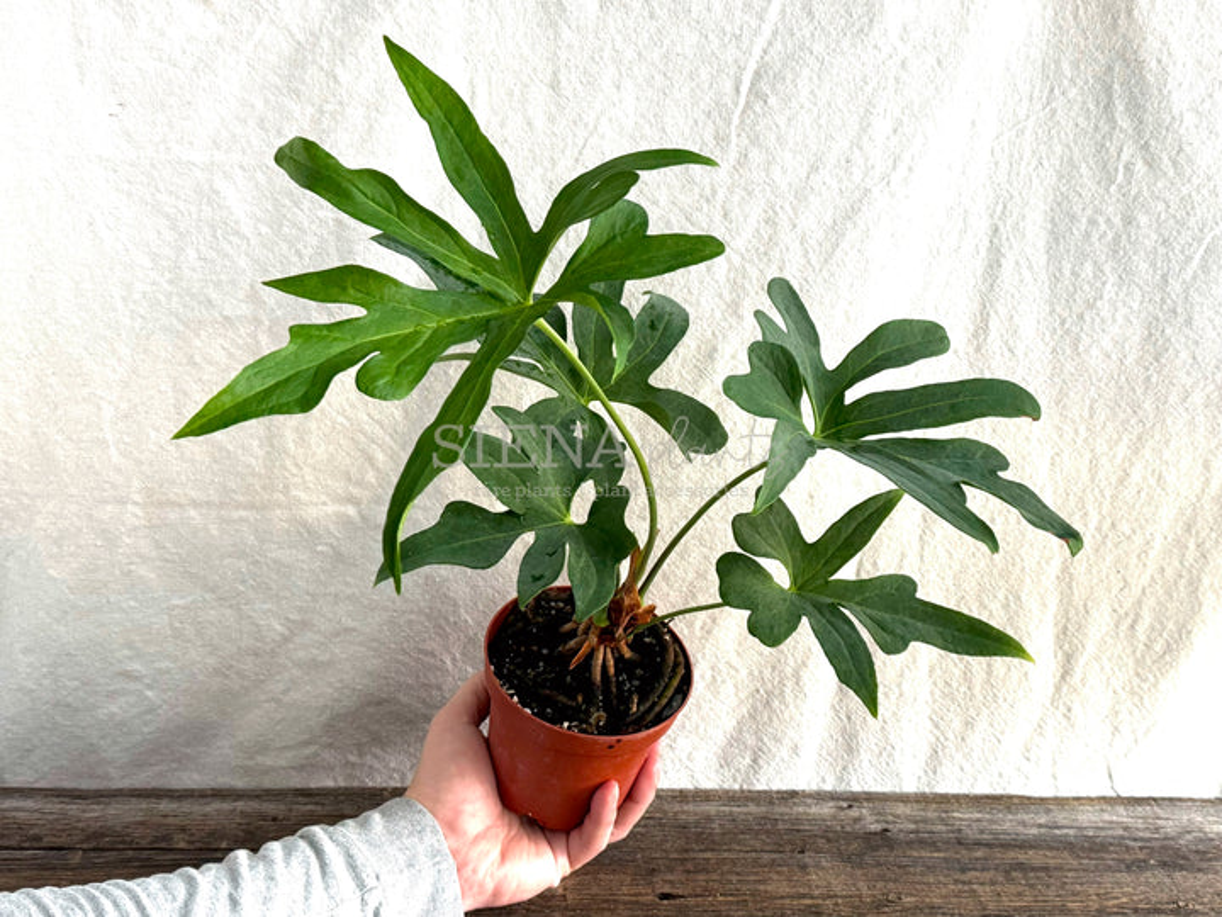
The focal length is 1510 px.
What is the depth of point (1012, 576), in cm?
86.2
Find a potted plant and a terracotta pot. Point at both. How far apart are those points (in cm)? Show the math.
Potted plant: at (584, 447), depth ≈ 71.2 cm
Terracotta pot: at (559, 754), depth ≈ 71.7 cm
Difference in the image plane ≈ 14.7 cm
Depth difference = 71.7 − 71.2 = 0.5 cm
Distance = √(difference in the image plane² + depth difference²) = √(14.7² + 0.5²) = 14.7 cm
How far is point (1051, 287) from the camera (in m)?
0.801
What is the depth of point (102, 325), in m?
0.767
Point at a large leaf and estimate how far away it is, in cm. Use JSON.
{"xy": [874, 415], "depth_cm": 68.0}
